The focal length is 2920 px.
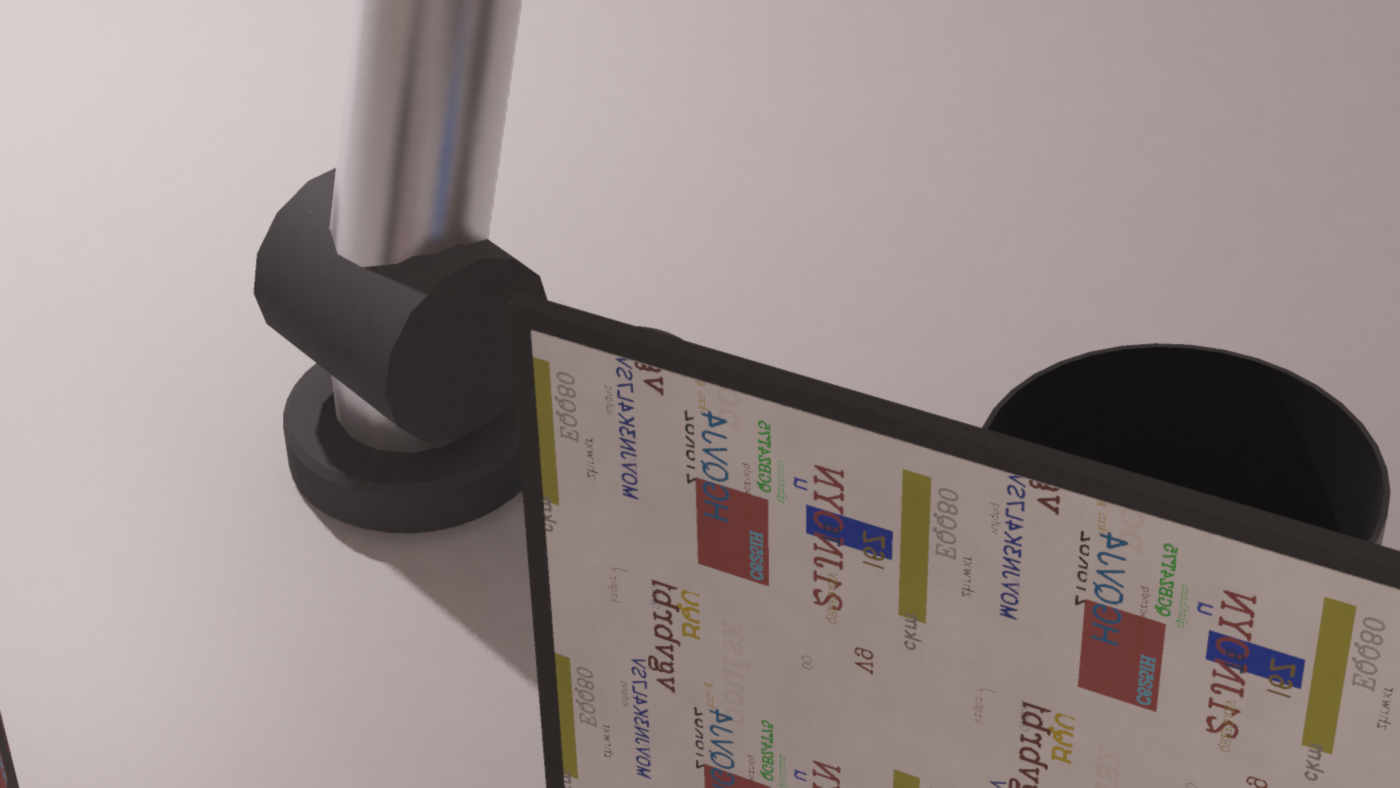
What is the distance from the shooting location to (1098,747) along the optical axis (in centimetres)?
99.5

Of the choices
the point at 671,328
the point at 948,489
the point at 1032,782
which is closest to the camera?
the point at 948,489

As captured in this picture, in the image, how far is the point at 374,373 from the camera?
58.65 inches

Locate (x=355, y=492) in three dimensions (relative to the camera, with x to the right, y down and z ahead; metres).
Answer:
(-0.182, 0.052, 1.548)

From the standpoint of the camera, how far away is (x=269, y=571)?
1544 mm

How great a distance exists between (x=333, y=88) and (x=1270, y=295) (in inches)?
24.36

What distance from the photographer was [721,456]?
0.996 metres

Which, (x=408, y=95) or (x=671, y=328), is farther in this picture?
(x=671, y=328)

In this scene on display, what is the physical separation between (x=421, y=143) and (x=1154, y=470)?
1.380 feet

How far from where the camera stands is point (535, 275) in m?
1.523

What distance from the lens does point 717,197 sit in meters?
1.797

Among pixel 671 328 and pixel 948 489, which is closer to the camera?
pixel 948 489

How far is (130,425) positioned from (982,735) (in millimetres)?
756

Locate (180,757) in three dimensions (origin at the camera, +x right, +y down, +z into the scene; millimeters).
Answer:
(-256, 179, 1441)

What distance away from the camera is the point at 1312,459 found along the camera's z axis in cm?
148.5

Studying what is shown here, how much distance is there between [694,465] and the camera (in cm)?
100.4

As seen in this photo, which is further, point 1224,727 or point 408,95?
point 408,95

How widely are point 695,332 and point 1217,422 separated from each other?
0.329 m

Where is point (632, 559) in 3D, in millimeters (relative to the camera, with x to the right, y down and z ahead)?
(-24, 59, 1048)

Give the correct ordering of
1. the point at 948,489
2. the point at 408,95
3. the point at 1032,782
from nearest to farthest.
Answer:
the point at 948,489, the point at 1032,782, the point at 408,95

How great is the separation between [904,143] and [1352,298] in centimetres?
30.2

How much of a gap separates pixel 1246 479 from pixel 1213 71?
44.9cm

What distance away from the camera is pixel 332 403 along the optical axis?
62.83 inches
